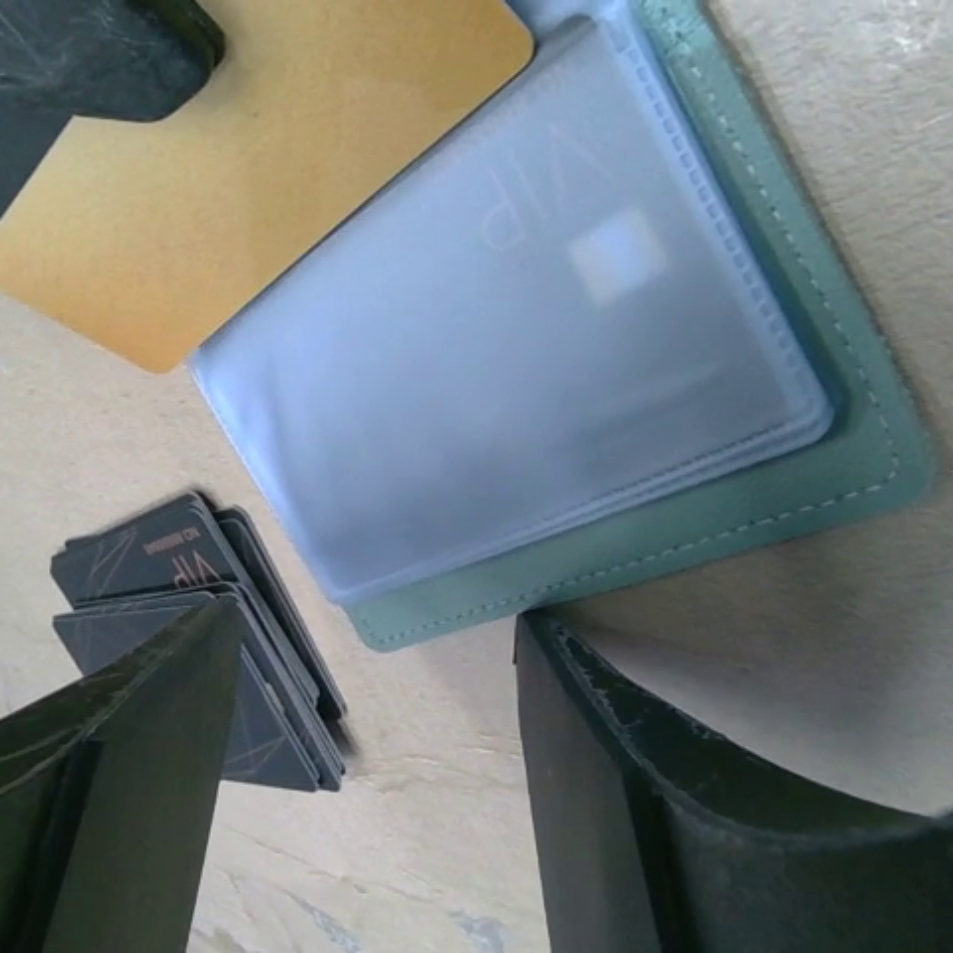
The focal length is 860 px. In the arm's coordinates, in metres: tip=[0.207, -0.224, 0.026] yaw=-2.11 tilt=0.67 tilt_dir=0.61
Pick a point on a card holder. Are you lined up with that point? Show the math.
Card holder: pixel (517, 362)
Where the gripper would land if it went straight down: (401, 601)
Gap right in the image ≈ 0.019 m
Gap up in the image ≈ 0.052 m
Image right, in the arm's axes = (cos(yaw), sin(yaw)) = (cos(-2.11), sin(-2.11)) = (-0.513, -0.858)
Image up, in the arm's axes = (-sin(yaw), cos(yaw)) = (0.858, -0.513)
Move = gap right × image right + gap up × image up = 0.019 × (-0.513, -0.858) + 0.052 × (0.858, -0.513) = (0.035, -0.043) m
Target = tip + move = (0.207, -0.224) + (0.035, -0.043) = (0.242, -0.267) m
Length of the move = √(0.035² + (-0.043)²) = 0.055 m
Lined up (within 0.02 m)? 0.055 ≥ 0.02, so no
